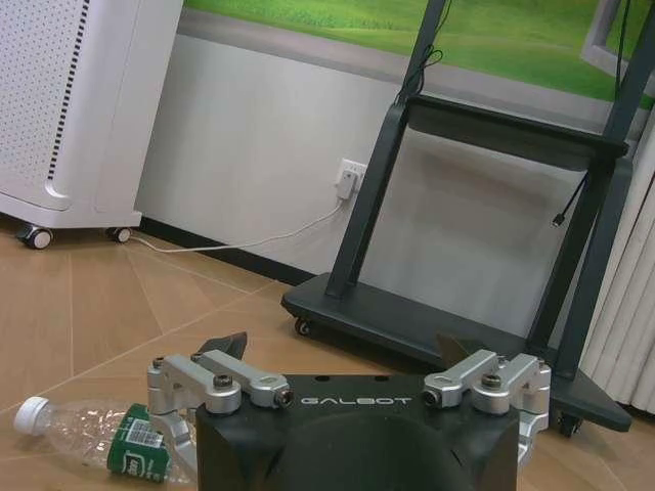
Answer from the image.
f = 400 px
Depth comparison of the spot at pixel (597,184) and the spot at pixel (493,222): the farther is the spot at pixel (493,222).
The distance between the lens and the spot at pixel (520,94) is 44.2 inches.
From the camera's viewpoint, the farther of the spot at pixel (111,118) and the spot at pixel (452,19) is the spot at pixel (452,19).
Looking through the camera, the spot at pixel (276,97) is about 50.0 inches away.
